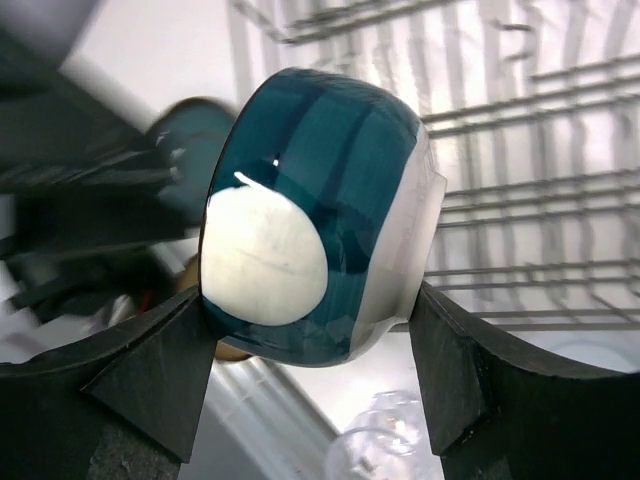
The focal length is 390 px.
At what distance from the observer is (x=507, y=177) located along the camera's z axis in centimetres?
33.8

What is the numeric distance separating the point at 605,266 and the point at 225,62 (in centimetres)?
41.3

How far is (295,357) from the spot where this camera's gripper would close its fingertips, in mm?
34

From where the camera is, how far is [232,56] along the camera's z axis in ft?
1.378

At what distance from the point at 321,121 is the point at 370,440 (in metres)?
0.373

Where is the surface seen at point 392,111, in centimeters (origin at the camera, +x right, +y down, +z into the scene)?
(2.0, -3.9, 12.1)

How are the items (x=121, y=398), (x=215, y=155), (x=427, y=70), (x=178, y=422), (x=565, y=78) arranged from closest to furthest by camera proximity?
(x=121, y=398)
(x=178, y=422)
(x=565, y=78)
(x=427, y=70)
(x=215, y=155)

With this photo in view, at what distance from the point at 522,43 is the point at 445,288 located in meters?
0.220

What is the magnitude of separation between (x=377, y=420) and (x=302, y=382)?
0.283ft

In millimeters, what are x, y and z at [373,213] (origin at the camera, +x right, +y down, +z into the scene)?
(12, -7, 108)

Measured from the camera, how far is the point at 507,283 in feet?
1.120

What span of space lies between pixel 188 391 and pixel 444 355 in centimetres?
7.3

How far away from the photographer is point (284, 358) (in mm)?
123

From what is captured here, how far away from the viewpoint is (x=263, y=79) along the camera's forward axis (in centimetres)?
41.0

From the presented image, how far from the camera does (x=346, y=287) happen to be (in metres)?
0.111

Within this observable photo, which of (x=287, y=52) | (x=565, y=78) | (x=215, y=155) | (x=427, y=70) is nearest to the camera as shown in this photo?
(x=565, y=78)

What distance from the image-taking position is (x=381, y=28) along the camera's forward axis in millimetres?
365

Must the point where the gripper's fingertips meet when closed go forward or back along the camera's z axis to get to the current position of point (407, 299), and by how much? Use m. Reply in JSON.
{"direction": "back", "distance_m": 0.019}

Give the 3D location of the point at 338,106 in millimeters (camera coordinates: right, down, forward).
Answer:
(3, -39, 115)

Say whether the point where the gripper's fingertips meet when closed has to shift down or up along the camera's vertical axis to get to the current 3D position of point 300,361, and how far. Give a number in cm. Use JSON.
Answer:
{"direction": "down", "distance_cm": 2.0}

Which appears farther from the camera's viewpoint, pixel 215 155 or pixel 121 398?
pixel 215 155

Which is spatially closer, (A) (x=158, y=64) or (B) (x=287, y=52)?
(B) (x=287, y=52)

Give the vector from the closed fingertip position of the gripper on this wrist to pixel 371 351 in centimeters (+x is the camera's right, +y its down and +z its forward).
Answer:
(4.8, 9.5, 24.2)

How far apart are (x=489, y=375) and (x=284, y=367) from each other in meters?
0.379

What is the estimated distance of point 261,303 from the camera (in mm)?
114

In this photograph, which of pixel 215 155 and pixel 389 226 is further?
pixel 215 155

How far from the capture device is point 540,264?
1.090ft
